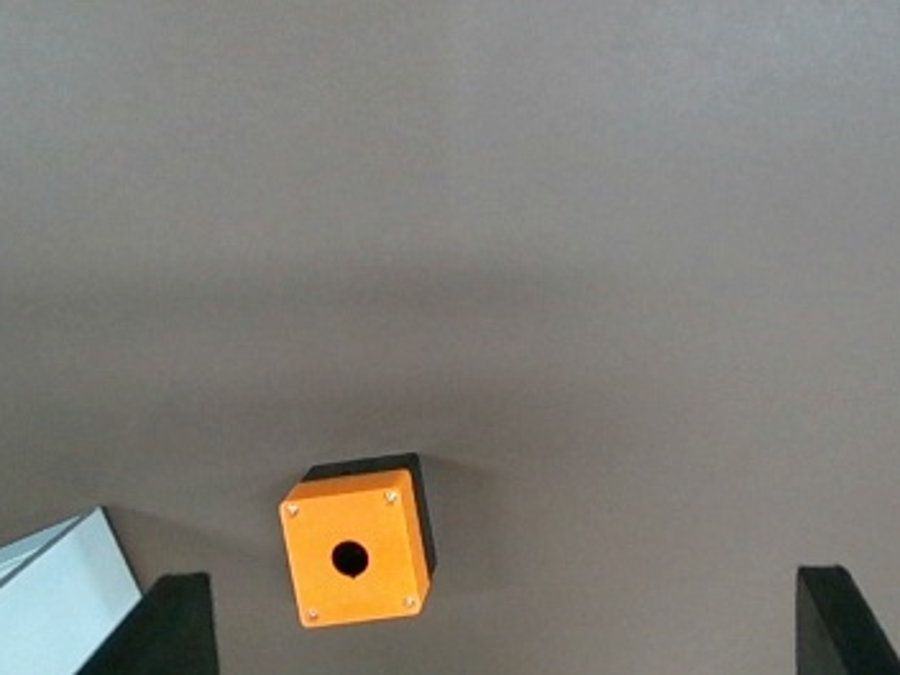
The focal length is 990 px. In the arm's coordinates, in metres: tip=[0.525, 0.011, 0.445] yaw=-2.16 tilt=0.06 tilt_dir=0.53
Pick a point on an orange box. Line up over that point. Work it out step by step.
Orange box: at (356, 533)
Going straight down, the gripper lands at: (588, 255)
Offset right in the image: about -0.135 m
Offset up in the image: about -0.154 m
Image right, in the arm's axes = (cos(yaw), sin(yaw)) = (cos(-2.16), sin(-2.16)) = (-0.556, -0.831)
Image up, in the arm's axes = (-sin(yaw), cos(yaw)) = (0.831, -0.556)
Move = offset right * image right + offset up * image up = -0.135 * (-0.556, -0.831) + (-0.154) * (0.831, -0.556) = (-0.053, 0.198) m
Target = tip + move = (0.525, 0.011) + (-0.053, 0.198) = (0.472, 0.209) m
Length of the move = sqrt((-0.053)^2 + 0.198^2) = 0.205 m
Lined up before the move (within 0.02 m)? 0.205 >= 0.02, so no
